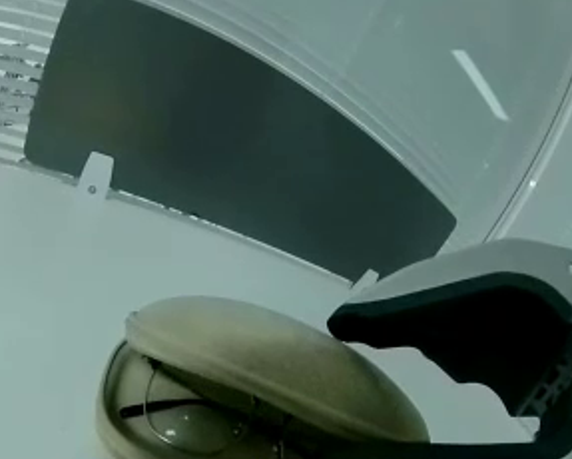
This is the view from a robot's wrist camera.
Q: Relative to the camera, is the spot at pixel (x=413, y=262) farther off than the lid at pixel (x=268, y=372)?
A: yes
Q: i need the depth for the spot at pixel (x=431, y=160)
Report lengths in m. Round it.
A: I'd estimate 0.67 metres.
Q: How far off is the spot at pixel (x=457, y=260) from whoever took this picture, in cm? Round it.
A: I'd say 13 centimetres.
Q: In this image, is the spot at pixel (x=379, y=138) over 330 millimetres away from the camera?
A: yes
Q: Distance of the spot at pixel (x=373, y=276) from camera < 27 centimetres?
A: no
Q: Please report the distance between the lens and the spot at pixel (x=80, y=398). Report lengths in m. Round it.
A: Maybe 0.11 metres.
